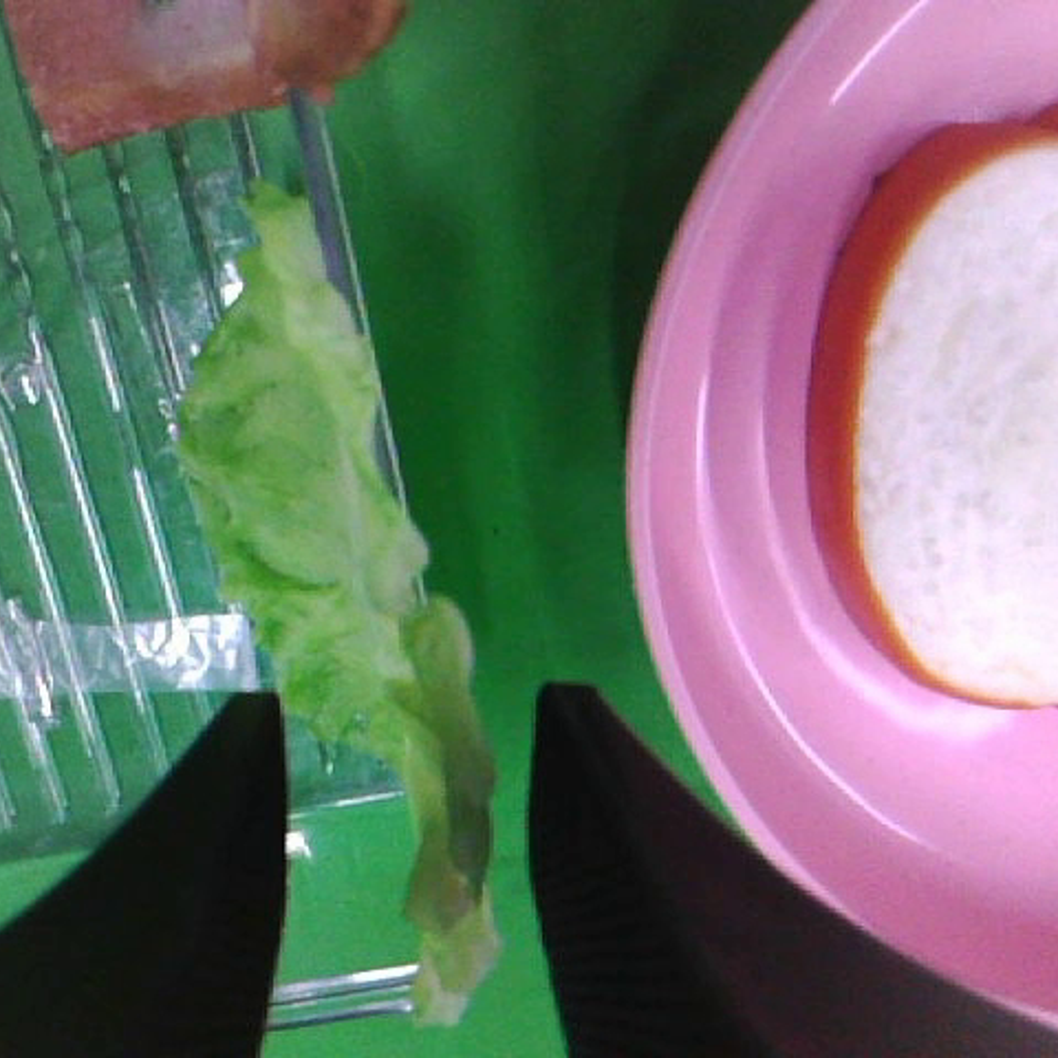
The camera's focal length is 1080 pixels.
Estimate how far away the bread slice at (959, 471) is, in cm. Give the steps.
Real span ≈ 9.2 cm
Edge pixels: (959, 126), (959, 695)
Apparent span = 695 − 126 = 569 px
Distance = focal length × real span / apparent span = 1080 × 9.2 / 569 = 17.5 cm
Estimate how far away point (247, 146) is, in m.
0.184
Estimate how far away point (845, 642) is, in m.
0.195
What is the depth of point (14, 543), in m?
0.204
